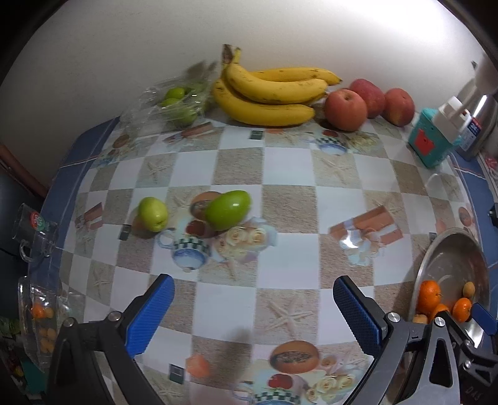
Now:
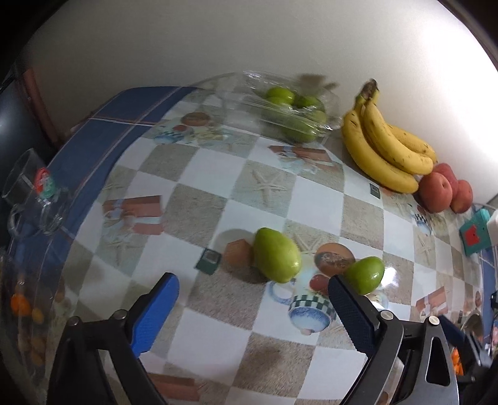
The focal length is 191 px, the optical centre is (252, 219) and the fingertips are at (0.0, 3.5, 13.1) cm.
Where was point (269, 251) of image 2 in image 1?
[141, 211]
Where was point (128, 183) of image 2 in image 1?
[85, 202]
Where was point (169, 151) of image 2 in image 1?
[103, 171]
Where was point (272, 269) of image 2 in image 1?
[144, 222]
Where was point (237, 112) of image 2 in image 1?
[147, 123]
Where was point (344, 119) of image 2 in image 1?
[212, 90]
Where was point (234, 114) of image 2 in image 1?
[145, 126]
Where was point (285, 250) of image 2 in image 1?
[147, 207]
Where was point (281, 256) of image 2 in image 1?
[145, 212]
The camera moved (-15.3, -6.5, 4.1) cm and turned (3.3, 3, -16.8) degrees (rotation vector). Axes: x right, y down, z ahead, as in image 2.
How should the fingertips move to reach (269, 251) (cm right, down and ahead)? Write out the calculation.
In image 1: (141, 211)
Lens distortion: too large to triangulate
Depth by eye: about 15.5 cm
Right of the camera = (x - centre x) * depth / focal length = (269 - 252) * 15.5 / 191 = 1.4 cm
Down from the camera = (y - centre y) * depth / focal length = (251 - 219) * 15.5 / 191 = 2.6 cm
Offset = (right, down, depth) - fingertips = (1.4, 2.6, 15.5) - (0.0, 3.5, 13.1) = (1.4, -0.9, 2.4) cm
Would closing now pinch that exact spot? no
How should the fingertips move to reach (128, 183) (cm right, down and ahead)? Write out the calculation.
In image 1: (85, 202)
Lens distortion: too large to triangulate
Depth by eye: about 21.0 cm
Right of the camera: about -16.3 cm
Down from the camera: about -4.8 cm
Offset = (right, down, depth) - fingertips = (-16.3, -4.8, 21.0) - (0.0, 3.5, 13.1) = (-16.3, -8.3, 7.9) cm
Would closing now pinch that exact spot? no
